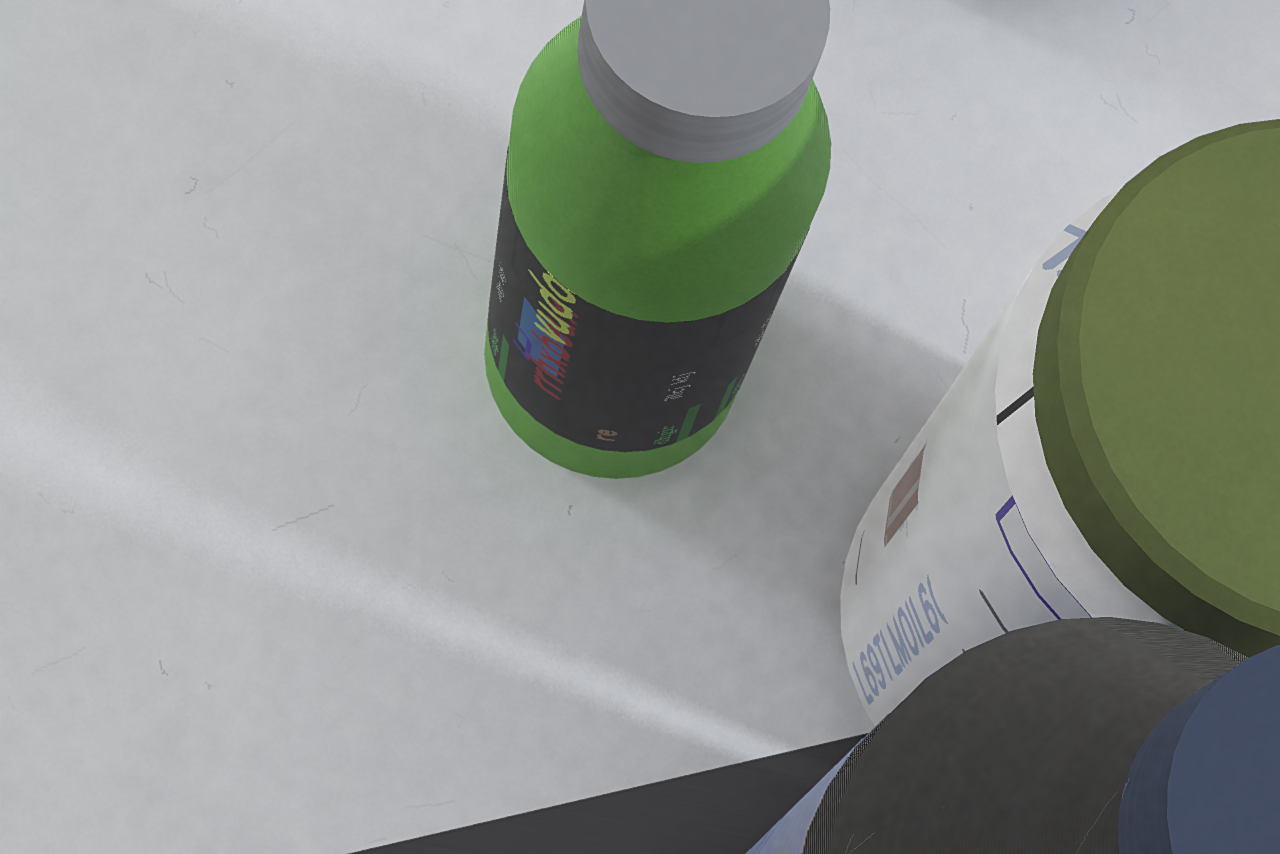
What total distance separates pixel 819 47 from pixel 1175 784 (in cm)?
12.7

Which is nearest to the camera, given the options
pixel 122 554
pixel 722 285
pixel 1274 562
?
pixel 1274 562

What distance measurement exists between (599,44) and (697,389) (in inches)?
3.44

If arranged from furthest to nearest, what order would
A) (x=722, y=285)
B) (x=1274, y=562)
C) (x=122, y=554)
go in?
(x=122, y=554) → (x=722, y=285) → (x=1274, y=562)

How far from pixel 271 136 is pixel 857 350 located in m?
0.108

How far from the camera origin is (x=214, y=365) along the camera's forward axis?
0.396 meters

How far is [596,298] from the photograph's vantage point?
1.064 ft

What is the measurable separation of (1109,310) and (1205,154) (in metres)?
0.024

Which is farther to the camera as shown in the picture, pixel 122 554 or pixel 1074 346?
pixel 122 554

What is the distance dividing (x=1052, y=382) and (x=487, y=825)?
5.61 inches

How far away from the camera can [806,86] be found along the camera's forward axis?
290 millimetres

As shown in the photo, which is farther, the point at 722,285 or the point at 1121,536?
the point at 722,285

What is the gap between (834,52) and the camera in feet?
1.400

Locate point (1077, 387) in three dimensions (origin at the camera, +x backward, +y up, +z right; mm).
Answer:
(-270, 5, 50)

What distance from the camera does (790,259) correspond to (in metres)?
0.328

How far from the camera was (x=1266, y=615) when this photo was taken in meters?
0.264

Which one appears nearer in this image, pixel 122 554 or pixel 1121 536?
pixel 1121 536

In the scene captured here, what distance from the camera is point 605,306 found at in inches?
12.82

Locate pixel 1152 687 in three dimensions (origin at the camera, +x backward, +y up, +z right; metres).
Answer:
(-0.222, -0.024, 0.048)

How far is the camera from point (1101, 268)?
275 mm

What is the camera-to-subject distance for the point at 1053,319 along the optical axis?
27.8cm

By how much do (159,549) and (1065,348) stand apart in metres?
0.172

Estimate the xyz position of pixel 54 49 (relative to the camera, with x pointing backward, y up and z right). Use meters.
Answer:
(-0.411, 0.066, -0.102)
